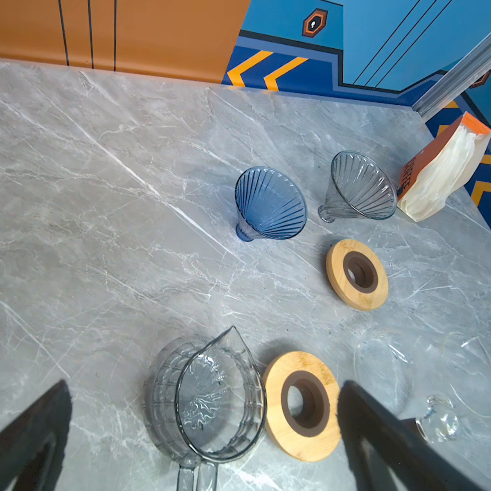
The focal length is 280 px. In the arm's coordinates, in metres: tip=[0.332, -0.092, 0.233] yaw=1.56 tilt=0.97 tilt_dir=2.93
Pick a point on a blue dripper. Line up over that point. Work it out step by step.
Blue dripper: at (269, 203)
Going straight down, the gripper lands at: (142, 396)
Gap right in the image: about 0.146 m
Gap up in the image: about 0.217 m
Image right, in the arm's axes = (cos(yaw), sin(yaw)) = (cos(1.56), sin(1.56)) = (0.011, 1.000)
Image up, in the arm's axes = (-sin(yaw), cos(yaw)) = (-1.000, 0.011)
Move = gap right * image right + gap up * image up = 0.146 * (0.011, 1.000) + 0.217 * (-1.000, 0.011) = (-0.215, 0.148) m
New position = tip + move = (0.332, -0.092) + (-0.215, 0.148) = (0.117, 0.056) m
Distance to move = sqrt((-0.215)^2 + 0.148^2) = 0.261 m
Lined up to begin with (within 0.02 m)? 0.261 >= 0.02, so no
